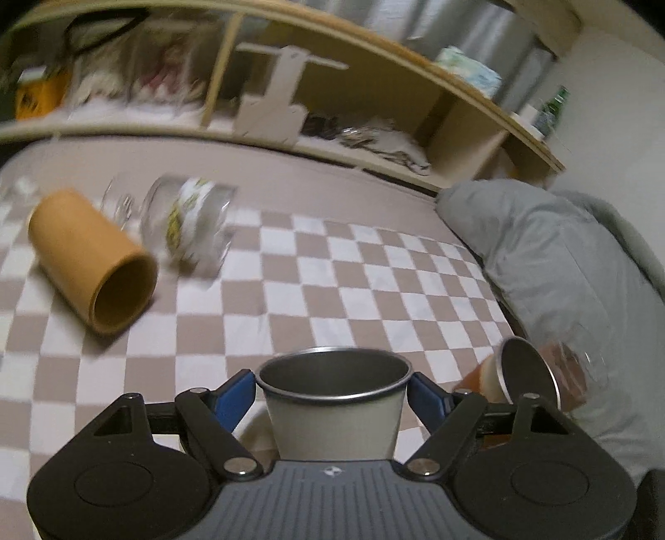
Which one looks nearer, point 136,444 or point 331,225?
point 136,444

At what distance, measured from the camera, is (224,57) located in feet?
1.27

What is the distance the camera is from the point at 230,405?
117 millimetres

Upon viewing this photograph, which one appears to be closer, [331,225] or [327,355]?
[327,355]

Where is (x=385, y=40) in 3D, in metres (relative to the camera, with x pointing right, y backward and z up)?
(0.101, -0.417, 0.489)

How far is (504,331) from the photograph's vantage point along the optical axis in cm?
39.8

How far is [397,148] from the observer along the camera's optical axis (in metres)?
0.71

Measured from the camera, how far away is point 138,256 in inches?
7.07

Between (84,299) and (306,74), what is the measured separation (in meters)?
0.77

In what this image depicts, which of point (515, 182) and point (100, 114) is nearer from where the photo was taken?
point (100, 114)

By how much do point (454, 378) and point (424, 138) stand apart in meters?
0.87

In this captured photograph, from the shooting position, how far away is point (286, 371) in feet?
0.55

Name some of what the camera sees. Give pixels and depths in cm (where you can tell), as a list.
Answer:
- clear glass jar (187,224)
- grey pillow (560,266): 48.7 cm
- orange cup (89,259): 15.5 cm
- wooden shelf (332,108): 73.7 cm

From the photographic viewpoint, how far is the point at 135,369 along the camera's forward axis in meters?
0.19

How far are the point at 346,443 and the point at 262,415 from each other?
107 mm

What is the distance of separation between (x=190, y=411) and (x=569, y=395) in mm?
296

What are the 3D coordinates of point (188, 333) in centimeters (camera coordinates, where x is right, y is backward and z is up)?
(-11.3, -22.7, -2.4)

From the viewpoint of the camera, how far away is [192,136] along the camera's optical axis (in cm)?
49.6
